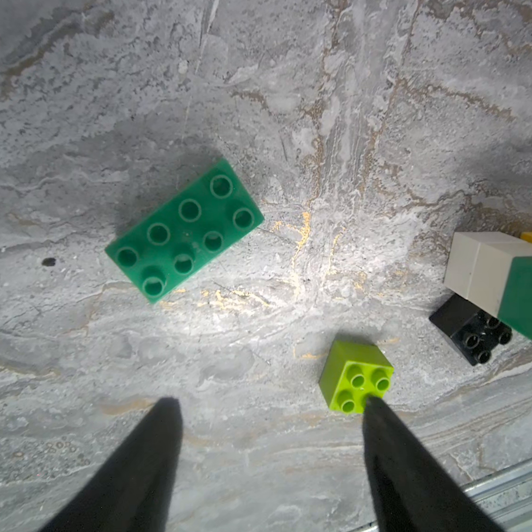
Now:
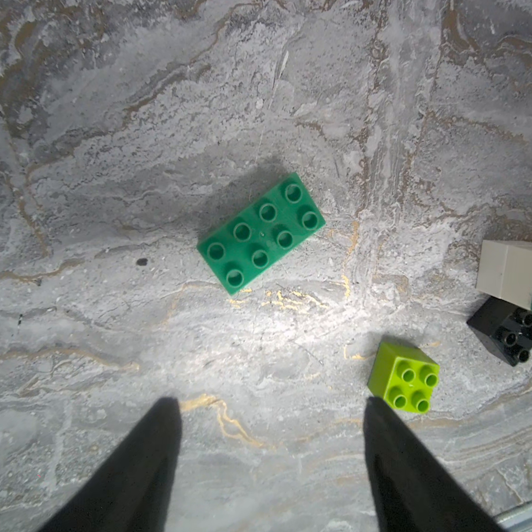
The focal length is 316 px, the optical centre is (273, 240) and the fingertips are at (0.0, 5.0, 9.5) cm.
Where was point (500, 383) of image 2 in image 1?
[460, 376]
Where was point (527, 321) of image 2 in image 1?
[491, 322]
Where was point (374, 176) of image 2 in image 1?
[330, 159]
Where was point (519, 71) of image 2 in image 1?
[515, 27]
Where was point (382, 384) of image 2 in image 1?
[332, 387]
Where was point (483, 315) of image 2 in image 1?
[447, 314]
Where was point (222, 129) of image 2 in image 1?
[135, 100]
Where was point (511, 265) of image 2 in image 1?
[481, 265]
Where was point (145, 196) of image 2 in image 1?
[44, 185]
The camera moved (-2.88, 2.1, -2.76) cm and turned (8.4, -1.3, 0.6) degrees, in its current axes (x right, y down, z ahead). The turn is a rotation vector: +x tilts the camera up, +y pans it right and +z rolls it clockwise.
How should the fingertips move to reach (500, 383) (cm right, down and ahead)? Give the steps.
Same point in image 1: (460, 376)
Lens distortion: small
Without the rotation = (460, 376) rotated by (-8.4, 1.3, -0.6) degrees = (487, 435)
Shift in y = 435 - 383 = 52 px
Pixels from centre = 435 - 240 = 195 px
Depth = (focal length · move down - pixels from centre · move ahead) / shift = (316 · 2.1 - 195 · (-2.76)) / 52 = (663.6 - (-538.2)) / 52 = 1201.8 / 52 = 23.1 cm
Right of the camera ≈ 16.7 cm
Down from the camera ≈ 9.8 cm
Offset = (right, down, depth) - fingertips = (16.7, 9.8, 23.1) - (0.0, 5.0, 9.5) = (16.7, 4.8, 13.6) cm
Between the fingers? no
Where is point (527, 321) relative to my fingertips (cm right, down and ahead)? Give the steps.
Same point in image 1: (491, 322)
Lens distortion: small
Without the rotation = (491, 322) rotated by (-8.4, 1.3, -0.6) degrees = (514, 373)
Shift in y = 373 - 321 = 52 px
Pixels from centre = 373 - 240 = 133 px
Depth = (focal length · move down - pixels from centre · move ahead) / shift = (316 · 2.1 - 133 · (-2.76)) / 52 = (663.6 - (-367.08)) / 52 = 1030.68 / 52 = 19.8 cm
Right of the camera ≈ 16.0 cm
Down from the camera ≈ 4.7 cm
Offset = (right, down, depth) - fingertips = (16.0, 4.7, 19.8) - (0.0, 5.0, 9.5) = (16.0, -0.3, 10.3) cm
Between the fingers? no
